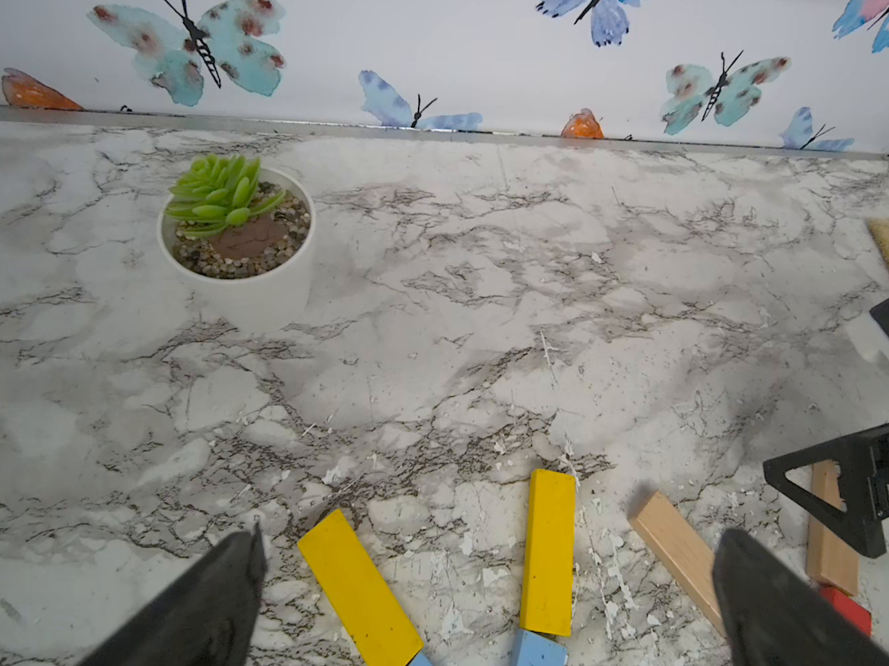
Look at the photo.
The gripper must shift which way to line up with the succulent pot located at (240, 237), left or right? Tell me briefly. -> Looks like left.
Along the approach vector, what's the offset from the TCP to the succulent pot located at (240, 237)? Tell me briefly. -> 21.0 centimetres along the approach axis.
